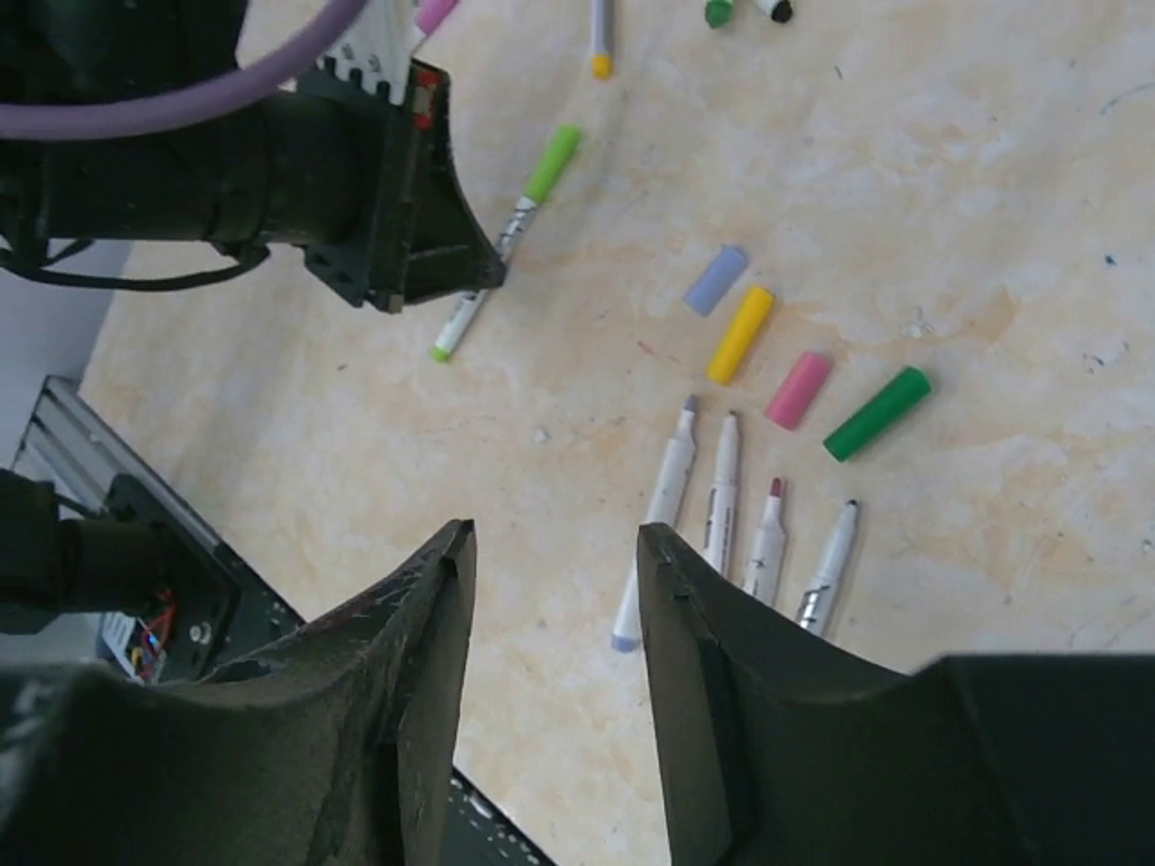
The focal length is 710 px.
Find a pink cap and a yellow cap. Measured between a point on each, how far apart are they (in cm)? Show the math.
Pink cap: pixel (800, 388), depth ≈ 27.4 cm
Yellow cap: pixel (751, 314), depth ≈ 28.7 cm
Gap across the image ≈ 3.5 cm
Depth gap = 28.7 - 27.4 = 1.3 cm
Straight-line distance = √(gap across the image² + depth gap²) = √(3.5² + 1.3²) = 3.7 cm
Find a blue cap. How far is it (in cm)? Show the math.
Pixel: (728, 266)
Opposite edges: (692, 310), (740, 249)
Apparent size = √((740 - 692)² + (310 - 249)²) = 78 px
Actual size ≈ 3.2 cm
Distance from the camera = focal length · actual size / apparent size = 710 · 3.2 / 78 = 29.1 cm
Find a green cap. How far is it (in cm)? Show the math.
Pixel: (908, 386)
Opposite edges: (832, 455), (924, 374)
Apparent size = √((924 - 832)² + (455 - 374)²) = 123 px
Actual size ≈ 4.2 cm
Distance from the camera = focal length · actual size / apparent size = 710 · 4.2 / 123 = 24.2 cm
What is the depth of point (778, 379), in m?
0.29
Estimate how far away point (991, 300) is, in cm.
25.0
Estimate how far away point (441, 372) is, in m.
0.39
